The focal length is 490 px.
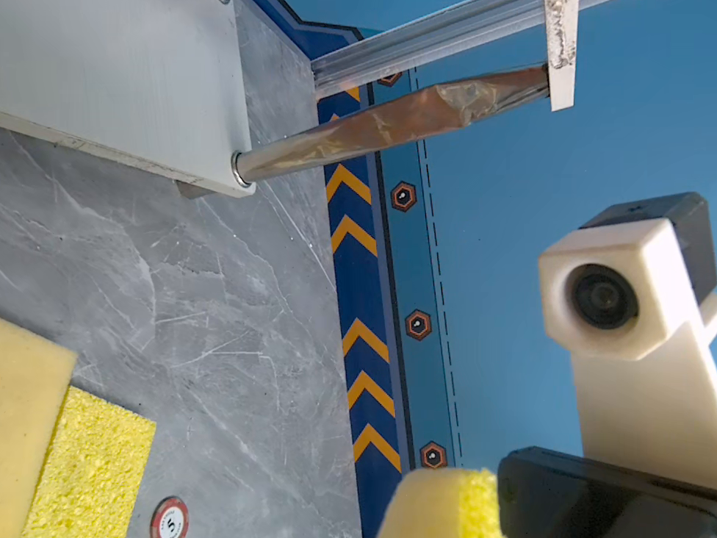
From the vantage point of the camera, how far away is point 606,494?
14.0cm

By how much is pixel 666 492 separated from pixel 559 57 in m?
0.237

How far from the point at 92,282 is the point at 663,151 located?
0.697 m

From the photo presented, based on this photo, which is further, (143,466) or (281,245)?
(281,245)

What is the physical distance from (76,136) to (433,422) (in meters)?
0.612

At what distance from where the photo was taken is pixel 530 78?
366 millimetres

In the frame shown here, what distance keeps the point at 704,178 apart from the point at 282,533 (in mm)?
676

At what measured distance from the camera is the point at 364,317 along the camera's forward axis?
32.29 inches

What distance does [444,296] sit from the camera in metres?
0.776

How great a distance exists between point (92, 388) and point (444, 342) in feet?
1.725

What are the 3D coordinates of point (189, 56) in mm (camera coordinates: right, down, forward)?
(-138, -160, 428)

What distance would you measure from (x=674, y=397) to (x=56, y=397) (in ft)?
1.096

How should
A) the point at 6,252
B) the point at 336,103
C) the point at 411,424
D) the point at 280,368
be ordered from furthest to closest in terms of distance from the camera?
the point at 336,103 → the point at 411,424 → the point at 280,368 → the point at 6,252

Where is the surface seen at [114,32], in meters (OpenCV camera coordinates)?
(-0.164, -0.147, 0.356)

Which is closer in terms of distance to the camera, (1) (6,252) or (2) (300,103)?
(1) (6,252)

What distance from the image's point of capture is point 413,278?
0.798 metres

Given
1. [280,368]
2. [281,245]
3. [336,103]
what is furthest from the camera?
[336,103]

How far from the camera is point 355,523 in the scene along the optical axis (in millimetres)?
695

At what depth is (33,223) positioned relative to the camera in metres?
0.343

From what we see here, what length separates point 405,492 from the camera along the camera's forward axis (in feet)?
0.288

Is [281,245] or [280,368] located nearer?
[280,368]

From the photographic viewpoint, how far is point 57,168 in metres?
0.369

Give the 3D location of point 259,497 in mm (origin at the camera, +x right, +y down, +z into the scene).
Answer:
(-106, 229, 508)
